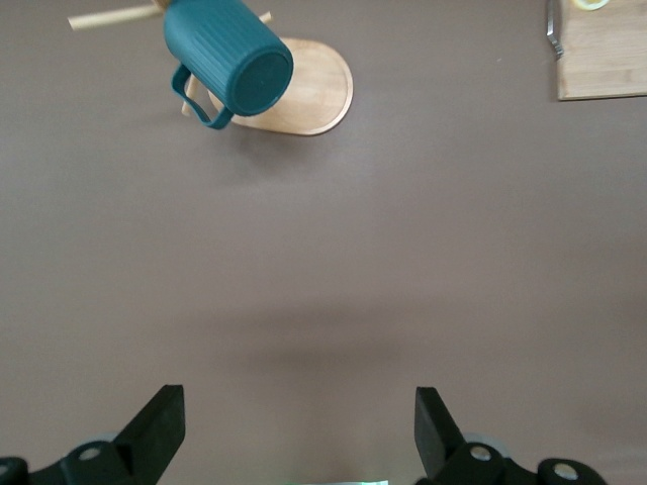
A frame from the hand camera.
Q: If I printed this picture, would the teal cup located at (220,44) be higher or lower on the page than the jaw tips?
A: In the picture, the teal cup located at (220,44) appears higher than the jaw tips.
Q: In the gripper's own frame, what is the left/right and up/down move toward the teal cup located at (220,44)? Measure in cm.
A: Go 7.9 centimeters to the left and 21.7 centimeters up.
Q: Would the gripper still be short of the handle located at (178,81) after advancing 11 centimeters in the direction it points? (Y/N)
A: Y
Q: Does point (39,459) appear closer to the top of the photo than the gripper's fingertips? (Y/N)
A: N.
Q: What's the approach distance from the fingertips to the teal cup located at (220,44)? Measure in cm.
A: 18.4 centimeters from the fingertips.
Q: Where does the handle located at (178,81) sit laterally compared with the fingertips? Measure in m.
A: Roughly 0.138 meters to the left.
